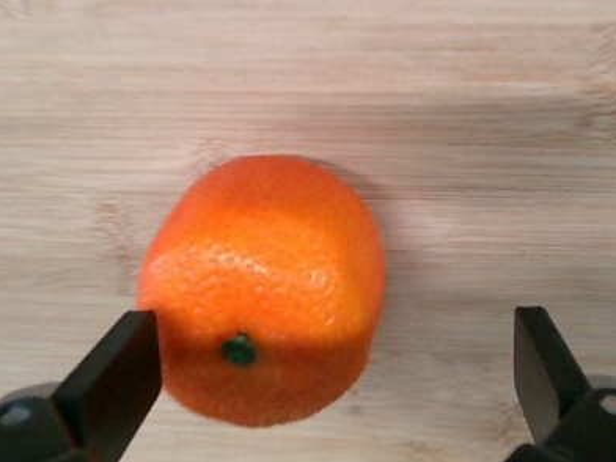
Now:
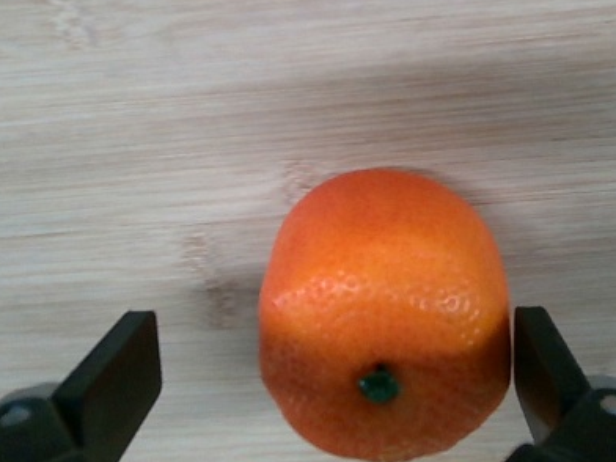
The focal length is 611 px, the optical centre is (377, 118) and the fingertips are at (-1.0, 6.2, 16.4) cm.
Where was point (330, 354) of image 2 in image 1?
[195, 315]
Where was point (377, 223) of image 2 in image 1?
[251, 200]
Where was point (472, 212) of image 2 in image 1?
[358, 204]
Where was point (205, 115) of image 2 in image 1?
[125, 89]
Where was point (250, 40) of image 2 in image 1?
[172, 23]
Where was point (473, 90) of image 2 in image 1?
[376, 90]
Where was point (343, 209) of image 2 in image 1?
[225, 185]
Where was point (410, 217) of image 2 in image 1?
[283, 197]
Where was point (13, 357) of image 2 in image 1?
out of view
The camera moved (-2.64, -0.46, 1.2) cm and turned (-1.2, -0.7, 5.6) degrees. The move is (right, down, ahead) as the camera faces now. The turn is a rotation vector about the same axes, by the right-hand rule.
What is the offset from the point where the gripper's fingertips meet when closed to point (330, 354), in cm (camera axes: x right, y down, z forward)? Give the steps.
Match in image 1: (195, 315)
Lens distortion: small
With the camera's turn undone = (195, 315) rotated by (1.2, 0.7, -5.6) degrees = (224, 317)
Shift in x = 224 − 330 = -106 px
Pixels from centre = 224 − 377 = -153 px
Depth = (focal length × move right − pixels from centre × move ahead) ÷ shift = (611 × (-2.64) − (-153) × 1.2) ÷ (-106) = (-1613.04 − (-183.6)) ÷ (-106) = -1429.44 ÷ (-106) = 13.5 cm
Right of the camera = (x − centre x) × depth ÷ focal length = (330 − 377) × 13.5 ÷ 611 = -1.0 cm
Down from the camera = (y − centre y) × depth ÷ focal length = (354 − 118) × 13.5 ÷ 611 = 5.2 cm
Offset = (right, down, depth) − fingertips = (-1.0, 5.2, 13.5) − (-1.0, 6.2, 16.4) = (0.0, -1.0, -2.9) cm
Between the fingers? maybe
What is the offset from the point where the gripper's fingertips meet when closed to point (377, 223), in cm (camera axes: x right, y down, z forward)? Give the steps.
Match in image 1: (251, 200)
Lens distortion: small
With the camera's turn undone = (251, 200) rotated by (1.2, 0.7, -5.6) degrees = (267, 198)
Shift in x = 267 − 377 = -110 px
Pixels from centre = 267 − 377 = -110 px
Depth = (focal length × move right − pixels from centre × move ahead) ÷ shift = (611 × (-2.64) − (-110) × 1.2) ÷ (-110) = (-1613.04 − (-132)) ÷ (-110) = -1481.04 ÷ (-110) = 13.5 cm
Right of the camera = (x − centre x) × depth ÷ focal length = (377 − 377) × 13.5 ÷ 611 = 0.0 cm
Down from the camera = (y − centre y) × depth ÷ focal length = (223 − 118) × 13.5 ÷ 611 = 2.3 cm
Offset = (right, down, depth) − fingertips = (0.0, 2.3, 13.5) − (-1.0, 6.2, 16.4) = (1.0, -3.9, -2.9) cm
Between the fingers? no
